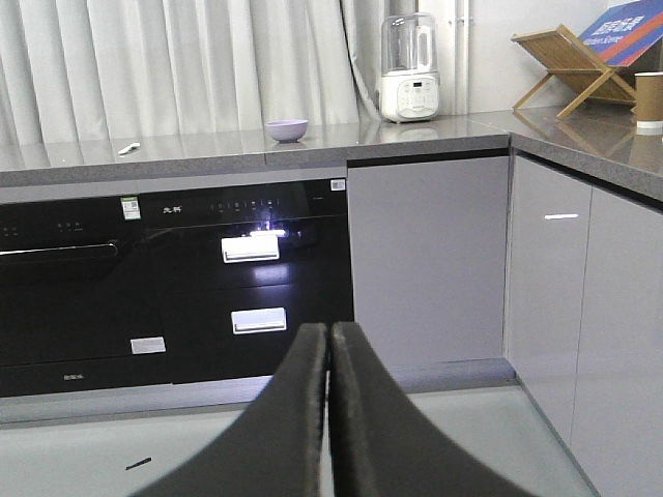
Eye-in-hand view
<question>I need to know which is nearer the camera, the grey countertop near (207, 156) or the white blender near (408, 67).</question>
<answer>It's the grey countertop.</answer>
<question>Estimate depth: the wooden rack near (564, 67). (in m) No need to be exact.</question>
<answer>It's 1.7 m away.</answer>
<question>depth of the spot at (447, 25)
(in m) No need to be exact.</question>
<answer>It's roughly 1.9 m from the lens.</answer>
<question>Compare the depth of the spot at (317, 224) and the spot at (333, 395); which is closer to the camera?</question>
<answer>The spot at (333, 395), by the look of it.</answer>
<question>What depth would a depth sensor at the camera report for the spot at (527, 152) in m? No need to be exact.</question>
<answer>Depth: 1.4 m.</answer>
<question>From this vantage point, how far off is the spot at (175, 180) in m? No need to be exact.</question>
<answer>1.4 m.</answer>
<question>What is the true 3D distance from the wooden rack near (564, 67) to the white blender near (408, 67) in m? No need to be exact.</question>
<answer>They're about 0.5 m apart.</answer>
